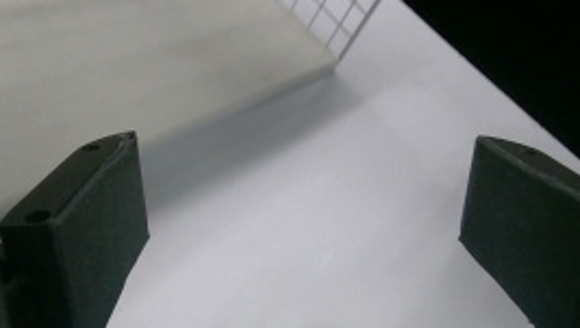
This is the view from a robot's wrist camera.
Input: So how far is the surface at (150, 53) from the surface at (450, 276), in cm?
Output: 27.5 centimeters
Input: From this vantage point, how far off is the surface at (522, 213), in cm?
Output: 9.1 centimeters
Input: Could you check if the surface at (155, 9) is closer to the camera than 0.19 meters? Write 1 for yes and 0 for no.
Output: 0
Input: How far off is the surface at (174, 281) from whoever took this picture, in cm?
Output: 26.0 centimeters
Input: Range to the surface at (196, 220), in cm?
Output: 29.0 centimeters
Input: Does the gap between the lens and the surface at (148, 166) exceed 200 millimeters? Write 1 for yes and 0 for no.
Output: 1
